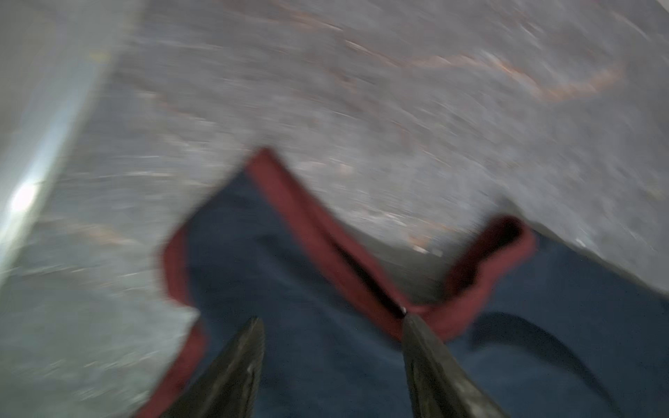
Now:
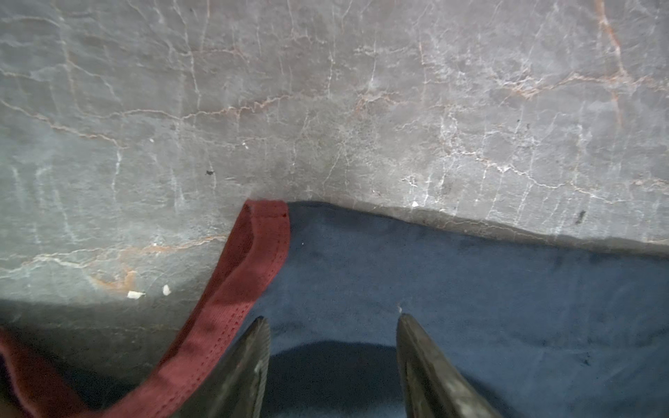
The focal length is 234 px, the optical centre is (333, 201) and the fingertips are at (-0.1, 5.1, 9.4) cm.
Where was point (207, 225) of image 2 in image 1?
[473, 222]
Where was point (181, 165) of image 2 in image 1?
[471, 186]
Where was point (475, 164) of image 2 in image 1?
[621, 229]
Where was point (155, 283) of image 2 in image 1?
[436, 247]
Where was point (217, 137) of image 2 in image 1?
[494, 176]
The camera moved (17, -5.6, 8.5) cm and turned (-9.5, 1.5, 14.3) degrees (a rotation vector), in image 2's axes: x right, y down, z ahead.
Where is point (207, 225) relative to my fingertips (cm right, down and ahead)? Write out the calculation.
Same point in image 1: (473, 222)
Lens distortion: small
Without the rotation = (473, 222) rotated by (9.5, -1.5, -14.3) degrees = (462, 149)
Shift in x = 462 - 207 = 255 px
Pixels from centre = 462 - 333 = 129 px
Depth = (focal length * move right - pixels from centre * move ahead) / shift = (234 * 17 - 129 * 8.5) / 255 = (3978 - 1096.5) / 255 = 2881.5 / 255 = 11.3 cm
Right of the camera = (x - centre x) * depth / focal length = (207 - 333) * 11.3 / 234 = -6.1 cm
Down from the camera = (y - centre y) * depth / focal length = (225 - 201) * 11.3 / 234 = 1.2 cm
From the fingertips = (right, down, depth) - fingertips = (-6.1, 1.2, 11.3) - (-0.1, 5.1, 9.4) = (-6.0, -3.9, 1.9) cm
Is that point where the fingertips would close? no
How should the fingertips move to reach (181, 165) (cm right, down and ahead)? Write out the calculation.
Same point in image 1: (471, 186)
Lens distortion: small
Without the rotation = (471, 186) rotated by (9.5, -1.5, -14.3) degrees = (455, 113)
Shift in x = 455 - 181 = 274 px
Pixels from centre = 455 - 333 = 122 px
Depth = (focal length * move right - pixels from centre * move ahead) / shift = (234 * 17 - 122 * 8.5) / 274 = (3978 - 1037) / 274 = 2941 / 274 = 10.7 cm
Right of the camera ≈ -7.0 cm
Down from the camera ≈ -1.5 cm
From the fingertips = (right, down, depth) - fingertips = (-7.0, -1.5, 10.7) - (-0.1, 5.1, 9.4) = (-6.9, -6.6, 1.3) cm
Is that point where the fingertips would close? no
